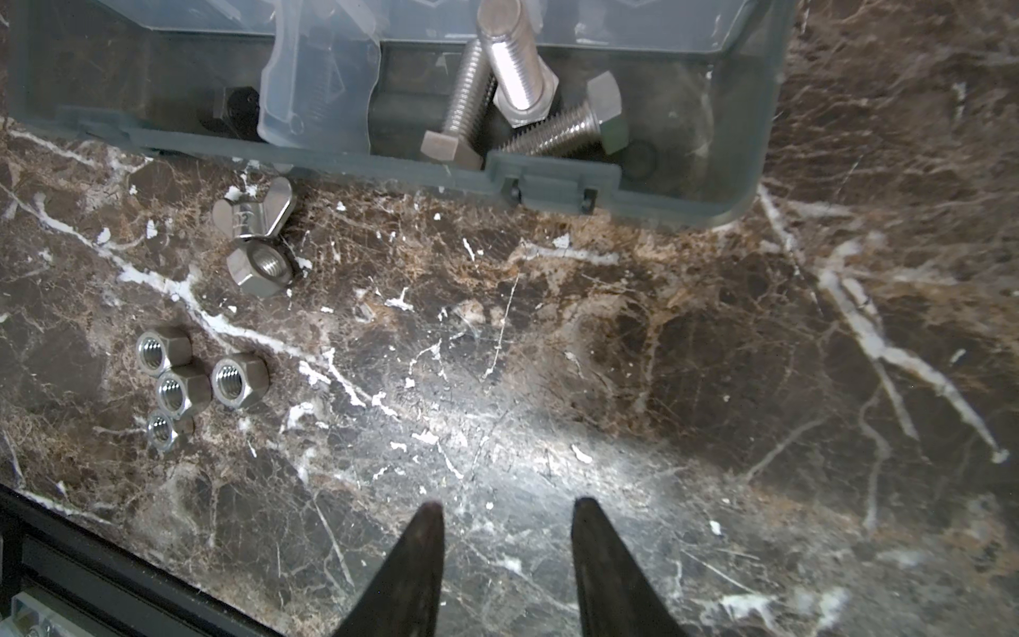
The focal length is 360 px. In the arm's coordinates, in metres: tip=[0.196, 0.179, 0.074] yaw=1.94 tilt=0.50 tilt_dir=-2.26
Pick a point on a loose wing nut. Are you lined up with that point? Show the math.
Loose wing nut: at (253, 213)
Where the gripper would land: (544, 433)
Error right in the picture: about -0.137 m
Error up in the picture: about 0.094 m
Picture right, in the arm's axes = (cos(yaw), sin(yaw)) = (cos(1.94), sin(1.94)) = (-0.361, 0.933)
Picture up, in the arm's axes = (-sin(yaw), cos(yaw)) = (-0.933, -0.361)
Move = error right * picture right + error up * picture up = -0.137 * (-0.361, 0.933) + 0.094 * (-0.933, -0.361) = (-0.038, -0.162) m
New position = tip + move = (0.196, 0.179) + (-0.038, -0.162) = (0.158, 0.017) m
Distance to move = sqrt((-0.038)^2 + (-0.162)^2) = 0.166 m
Lined up (within 0.02 m)? 0.166 >= 0.02, so no
